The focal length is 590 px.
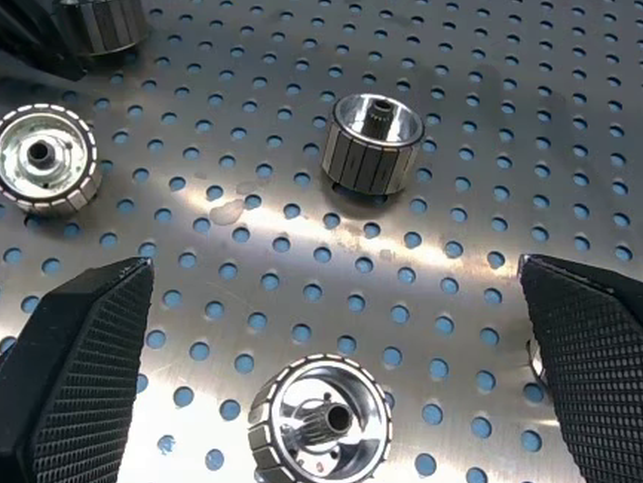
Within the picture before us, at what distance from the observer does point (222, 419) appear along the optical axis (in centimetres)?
18.8

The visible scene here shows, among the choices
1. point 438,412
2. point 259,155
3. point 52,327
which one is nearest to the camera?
point 52,327

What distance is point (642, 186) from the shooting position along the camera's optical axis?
0.26 m

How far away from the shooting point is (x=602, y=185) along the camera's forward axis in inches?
10.22

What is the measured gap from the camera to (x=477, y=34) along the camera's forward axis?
0.30m

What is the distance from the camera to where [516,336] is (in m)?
0.22

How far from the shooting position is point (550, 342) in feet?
0.33

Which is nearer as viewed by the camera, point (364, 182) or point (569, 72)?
point (364, 182)

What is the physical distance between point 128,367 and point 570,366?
67 mm

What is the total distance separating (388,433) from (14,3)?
8.26 inches

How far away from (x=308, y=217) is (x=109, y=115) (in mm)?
98

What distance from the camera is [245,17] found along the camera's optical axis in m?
0.29

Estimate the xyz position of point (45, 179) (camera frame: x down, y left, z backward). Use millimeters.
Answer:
(-22, 99, -201)

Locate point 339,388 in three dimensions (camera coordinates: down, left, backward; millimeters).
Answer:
(42, -5, -174)

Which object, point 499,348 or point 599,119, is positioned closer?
point 499,348

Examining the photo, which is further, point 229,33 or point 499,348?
point 229,33

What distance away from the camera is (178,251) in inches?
8.53

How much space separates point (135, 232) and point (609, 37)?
26.2cm

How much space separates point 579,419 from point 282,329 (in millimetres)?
128

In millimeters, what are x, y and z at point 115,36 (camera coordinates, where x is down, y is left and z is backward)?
(-91, 92, -250)

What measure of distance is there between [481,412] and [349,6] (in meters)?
0.21

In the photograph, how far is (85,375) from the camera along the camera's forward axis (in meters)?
0.07

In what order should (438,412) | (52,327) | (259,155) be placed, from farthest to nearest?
(259,155) > (438,412) > (52,327)
